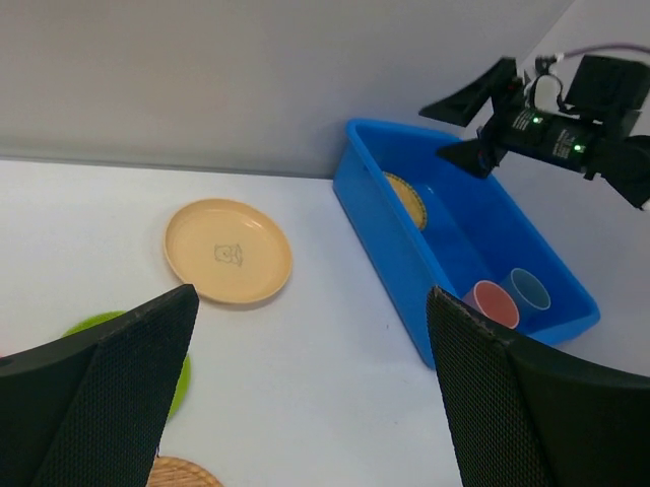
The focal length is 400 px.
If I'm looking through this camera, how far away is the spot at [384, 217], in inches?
28 in.
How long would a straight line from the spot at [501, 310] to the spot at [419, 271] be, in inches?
About 6 in, straight-line.
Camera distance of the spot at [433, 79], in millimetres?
Roughly 786 mm.
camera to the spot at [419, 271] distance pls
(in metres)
I'd estimate 0.63 m.
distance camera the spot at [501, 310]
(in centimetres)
Roughly 64 cm from the viewpoint.
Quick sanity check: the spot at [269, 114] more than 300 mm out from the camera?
yes
